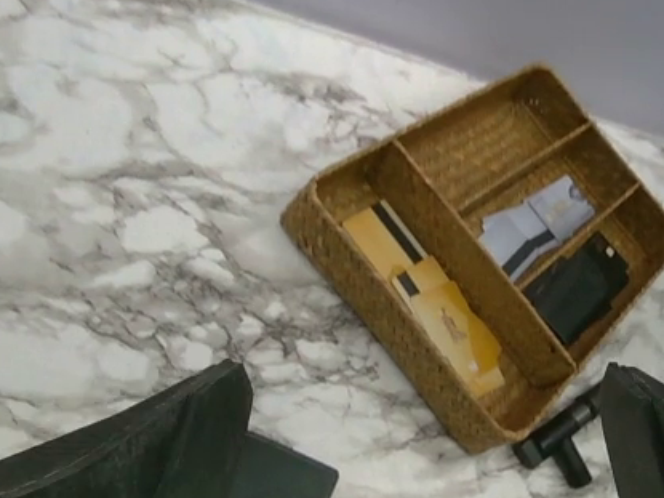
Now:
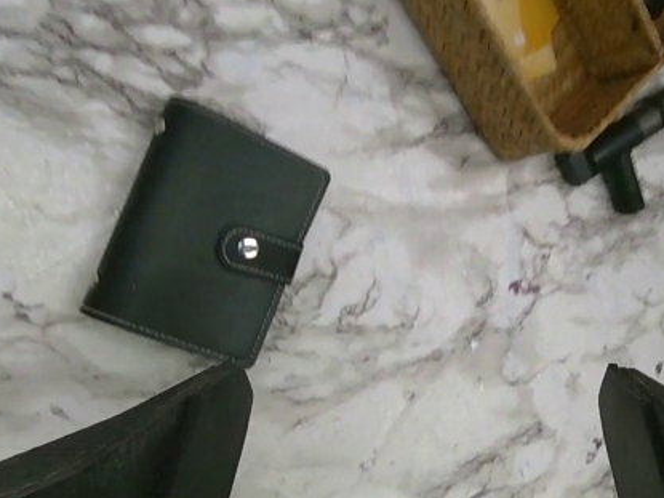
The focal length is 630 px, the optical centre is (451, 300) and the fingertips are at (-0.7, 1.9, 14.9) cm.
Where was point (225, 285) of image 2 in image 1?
out of view
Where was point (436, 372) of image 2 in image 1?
out of view
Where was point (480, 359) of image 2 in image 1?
out of view
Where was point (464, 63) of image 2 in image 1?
[431, 387]
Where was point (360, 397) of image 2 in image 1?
out of view
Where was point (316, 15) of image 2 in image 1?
[328, 365]
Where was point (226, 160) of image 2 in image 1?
[263, 468]
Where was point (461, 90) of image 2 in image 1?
[432, 405]
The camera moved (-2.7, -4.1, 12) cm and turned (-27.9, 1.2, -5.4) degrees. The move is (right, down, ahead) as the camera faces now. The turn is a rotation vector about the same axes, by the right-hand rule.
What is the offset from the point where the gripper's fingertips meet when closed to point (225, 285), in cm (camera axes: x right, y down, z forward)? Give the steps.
In image 1: out of view, so can't triangulate
Depth ≈ 28.6 cm
Right of the camera = (x - centre x) × depth / focal length = (225 - 451) × 28.6 / 630 = -10.3 cm
Down from the camera = (y - centre y) × depth / focal length = (285 - 300) × 28.6 / 630 = -0.7 cm
Offset = (right, down, depth) - fingertips = (-10.3, -0.7, 28.6) - (-0.7, 1.9, 14.9) = (-9.6, -2.6, 13.7) cm
Between the fingers? no
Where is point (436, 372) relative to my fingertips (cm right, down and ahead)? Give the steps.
In image 1: out of view, so can't triangulate
Depth ≈ 37.6 cm
Right of the camera = (x - centre x) × depth / focal length = (436 - 451) × 37.6 / 630 = -0.9 cm
Down from the camera = (y - centre y) × depth / focal length = (372 - 300) × 37.6 / 630 = 4.3 cm
Offset = (right, down, depth) - fingertips = (-0.9, 4.3, 37.6) - (-0.7, 1.9, 14.9) = (-0.2, 2.4, 22.7) cm
Between the fingers? no
